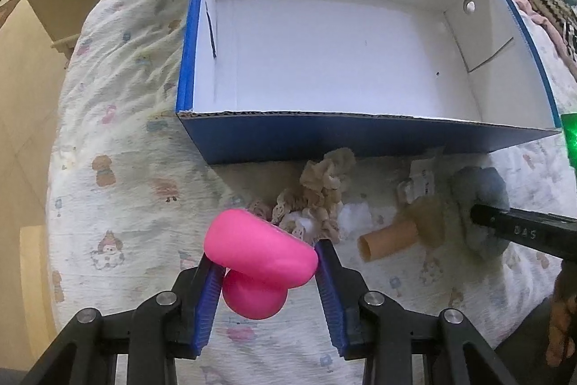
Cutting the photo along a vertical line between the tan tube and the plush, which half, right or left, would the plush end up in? Right
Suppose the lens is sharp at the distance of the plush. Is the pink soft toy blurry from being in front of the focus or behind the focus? In front of the focus
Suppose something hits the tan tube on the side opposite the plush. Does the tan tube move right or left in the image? Right
